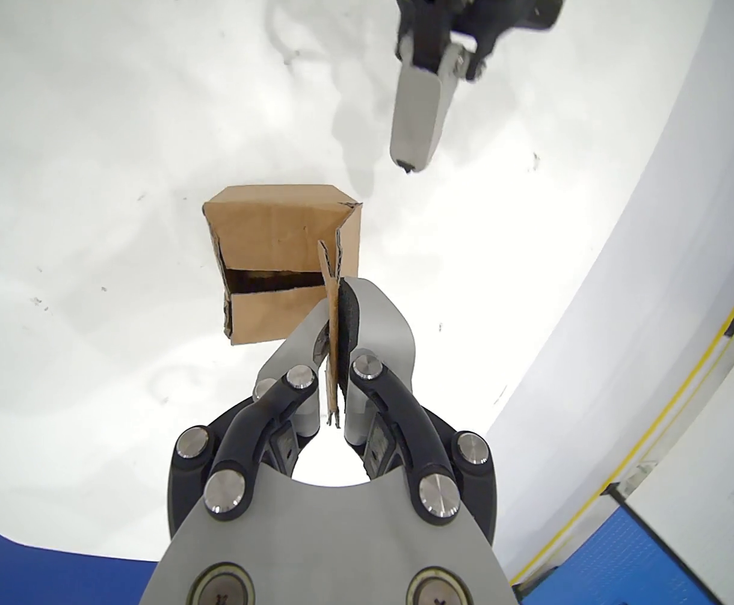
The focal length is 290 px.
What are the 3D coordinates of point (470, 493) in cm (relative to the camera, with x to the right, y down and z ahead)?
(2.2, 4.3, 6.6)

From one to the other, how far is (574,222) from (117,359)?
1.484 feet

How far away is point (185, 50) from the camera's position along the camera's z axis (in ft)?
0.551

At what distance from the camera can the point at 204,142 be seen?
0.191 meters

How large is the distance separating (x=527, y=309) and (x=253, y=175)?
1.008 feet

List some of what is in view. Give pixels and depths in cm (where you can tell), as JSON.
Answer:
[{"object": "dark slit", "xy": [271, 279]}, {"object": "carton", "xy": [276, 245], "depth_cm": 14.8}]

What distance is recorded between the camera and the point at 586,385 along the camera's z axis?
5.268 feet

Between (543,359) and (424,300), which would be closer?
(424,300)

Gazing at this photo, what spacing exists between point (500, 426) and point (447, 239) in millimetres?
1592

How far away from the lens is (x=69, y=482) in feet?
0.879

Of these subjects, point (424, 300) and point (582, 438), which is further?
point (582, 438)

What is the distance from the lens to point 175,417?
272 millimetres

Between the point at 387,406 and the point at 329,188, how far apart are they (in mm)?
177

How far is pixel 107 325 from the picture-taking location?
221mm

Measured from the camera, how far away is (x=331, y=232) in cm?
14.4

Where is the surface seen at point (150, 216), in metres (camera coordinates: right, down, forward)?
(-0.163, -0.064, 0.200)

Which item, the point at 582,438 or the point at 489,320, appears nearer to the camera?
the point at 489,320

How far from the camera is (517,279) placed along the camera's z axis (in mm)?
312
